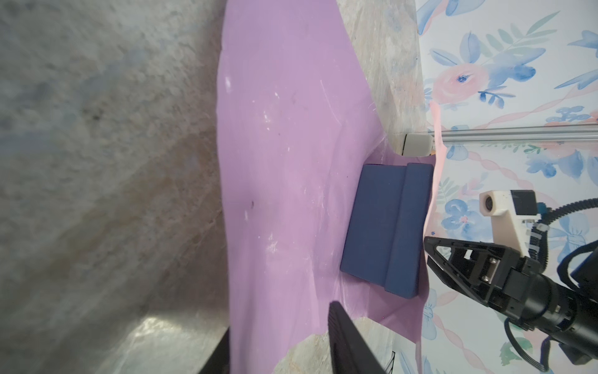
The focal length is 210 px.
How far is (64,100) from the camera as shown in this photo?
0.063m

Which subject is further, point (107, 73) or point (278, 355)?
point (278, 355)

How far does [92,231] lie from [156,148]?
3.4cm

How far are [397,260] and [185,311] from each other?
190 mm

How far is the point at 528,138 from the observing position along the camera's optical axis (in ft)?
2.165

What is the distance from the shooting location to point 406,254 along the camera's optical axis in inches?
8.19

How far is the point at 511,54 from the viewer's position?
479mm

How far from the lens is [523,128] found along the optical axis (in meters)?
0.662

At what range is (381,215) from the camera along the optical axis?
23.3 cm

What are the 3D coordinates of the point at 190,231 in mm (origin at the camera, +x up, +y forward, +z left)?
(-18, 99, 49)

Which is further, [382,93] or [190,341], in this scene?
[382,93]

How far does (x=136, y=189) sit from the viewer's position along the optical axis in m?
0.081

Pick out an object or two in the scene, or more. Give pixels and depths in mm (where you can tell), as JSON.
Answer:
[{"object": "lilac paper", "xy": [285, 162]}, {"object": "navy gift box", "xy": [382, 227], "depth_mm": 229}, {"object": "small beige tape dispenser", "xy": [417, 145], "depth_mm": 440}]

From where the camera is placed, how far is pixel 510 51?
1.556 ft

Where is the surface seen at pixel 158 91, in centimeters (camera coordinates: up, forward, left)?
(3.7, 8.3, 5.3)

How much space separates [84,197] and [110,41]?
0.049 m

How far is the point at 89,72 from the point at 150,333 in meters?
0.095

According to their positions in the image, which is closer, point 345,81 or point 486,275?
point 345,81
